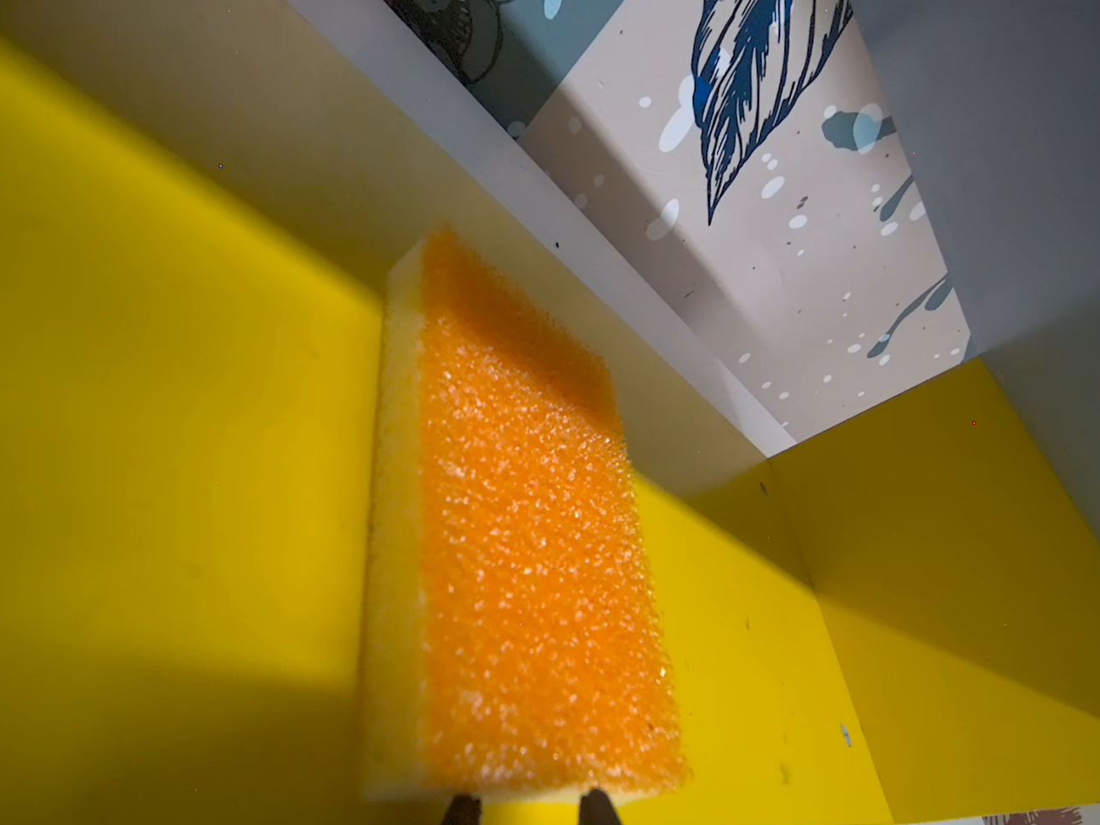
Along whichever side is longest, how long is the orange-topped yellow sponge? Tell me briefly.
11.1 centimeters or so.
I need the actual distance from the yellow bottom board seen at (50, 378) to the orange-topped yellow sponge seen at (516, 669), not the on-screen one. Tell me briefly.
Best guess: 8.0 centimeters.
